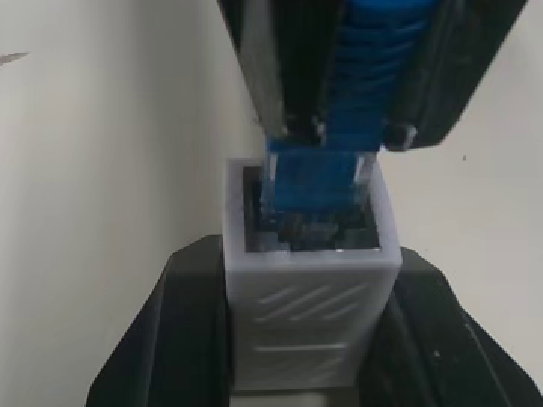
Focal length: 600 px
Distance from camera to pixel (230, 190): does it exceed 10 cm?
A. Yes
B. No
B
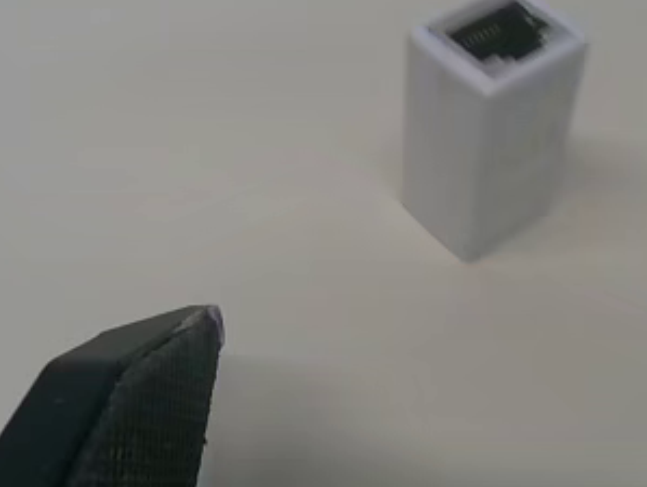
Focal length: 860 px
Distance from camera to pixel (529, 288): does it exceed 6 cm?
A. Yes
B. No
A
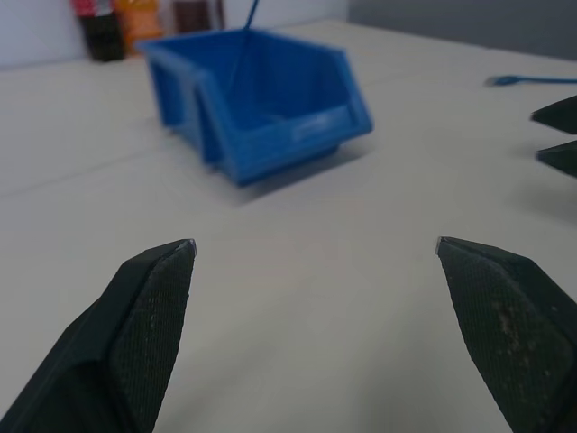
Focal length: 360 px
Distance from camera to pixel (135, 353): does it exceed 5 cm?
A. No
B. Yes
B
